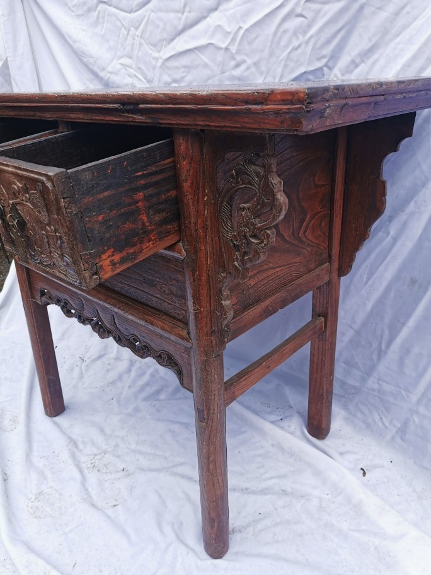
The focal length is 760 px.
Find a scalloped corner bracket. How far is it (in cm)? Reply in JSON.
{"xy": [367, 180], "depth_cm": 182.7}
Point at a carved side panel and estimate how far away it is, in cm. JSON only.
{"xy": [247, 220], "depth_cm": 142.1}
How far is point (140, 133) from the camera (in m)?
1.69
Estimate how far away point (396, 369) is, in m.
2.19
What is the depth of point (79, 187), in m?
1.29
